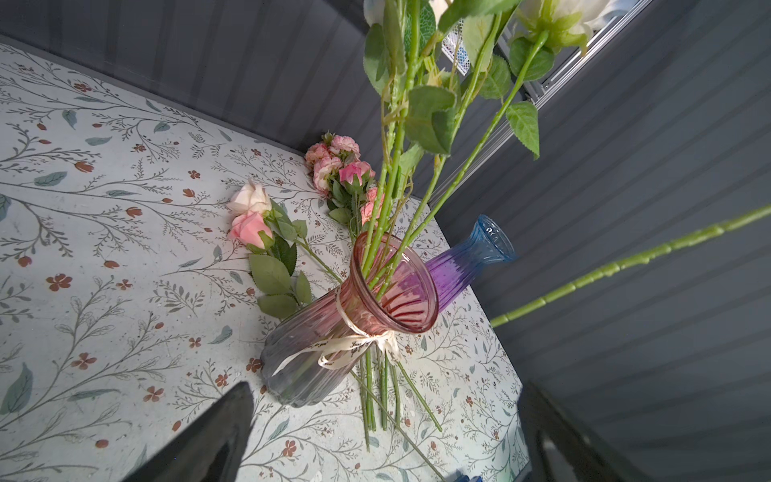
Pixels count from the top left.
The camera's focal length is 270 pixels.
> Left or right of the claw is the stem near column 413, row 387?
1) left
2) right
2
> What's the along-axis gap between the gripper tips and the stem near column 413, row 387?
1) 12 centimeters
2) 25 centimeters
3) 5 centimeters
2
